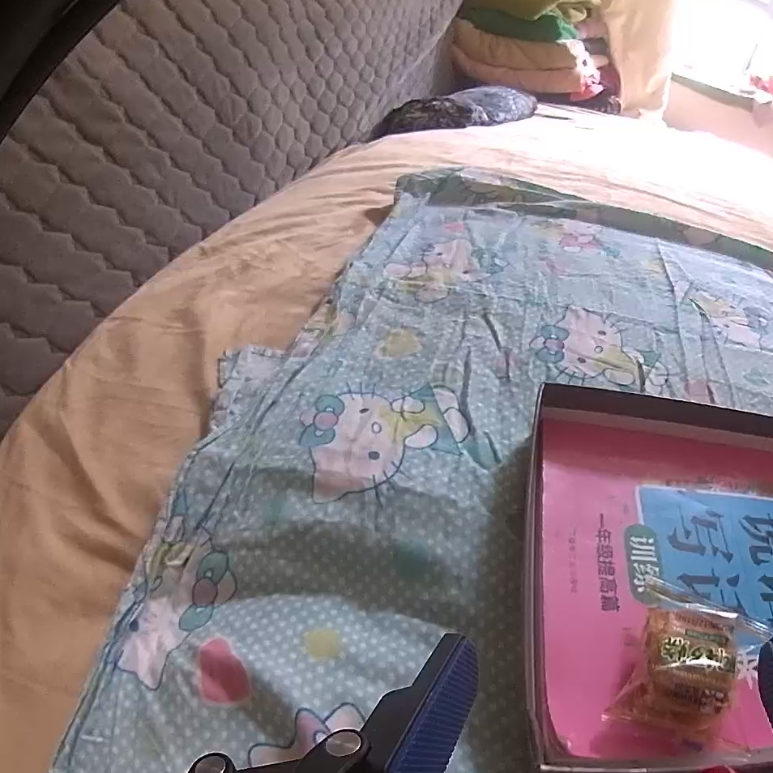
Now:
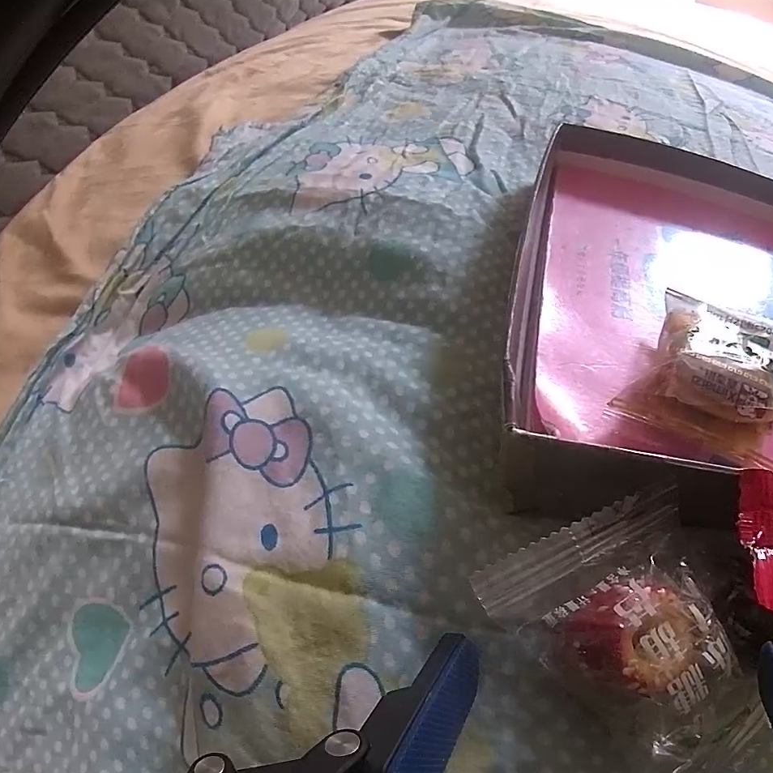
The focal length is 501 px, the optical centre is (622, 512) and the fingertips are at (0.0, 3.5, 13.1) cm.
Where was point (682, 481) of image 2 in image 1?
out of view
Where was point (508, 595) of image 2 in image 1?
out of view
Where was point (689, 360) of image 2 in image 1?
[663, 676]
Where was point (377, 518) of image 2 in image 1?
out of view
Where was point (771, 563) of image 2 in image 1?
out of view
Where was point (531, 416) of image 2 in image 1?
[549, 738]
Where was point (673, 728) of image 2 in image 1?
out of view
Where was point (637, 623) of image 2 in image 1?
out of view
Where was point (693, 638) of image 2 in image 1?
out of view
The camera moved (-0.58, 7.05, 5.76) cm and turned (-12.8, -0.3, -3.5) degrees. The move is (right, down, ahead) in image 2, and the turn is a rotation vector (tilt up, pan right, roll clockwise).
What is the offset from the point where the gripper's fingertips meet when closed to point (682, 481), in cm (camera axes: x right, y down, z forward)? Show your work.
Same point in image 1: out of view, so can't triangulate
Estimated depth ≈ 13.4 cm
Right of the camera = (x − centre x) × depth / focal length = (682 − 622) × 13.4 / 501 = 1.6 cm
Down from the camera = (y − centre y) × depth / focal length = (481 − 512) × 13.4 / 501 = -0.8 cm
Offset = (right, down, depth) − fingertips = (1.6, -0.8, 13.4) − (0.0, 3.5, 13.1) = (1.6, -4.3, 0.3) cm
Is that point where the fingertips would close? no
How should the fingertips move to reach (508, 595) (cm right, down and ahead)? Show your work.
Same point in image 1: out of view, so can't triangulate
Estimated depth ≈ 11.6 cm
Right of the camera = (x − centre x) × depth / focal length = (508 − 622) × 11.6 / 501 = -2.6 cm
Down from the camera = (y − centre y) × depth / focal length = (595 − 512) × 11.6 / 501 = 1.9 cm
Offset = (right, down, depth) − fingertips = (-2.6, 1.9, 11.6) − (0.0, 3.5, 13.1) = (-2.6, -1.6, -1.5) cm
Is that point where the fingertips would close? maybe
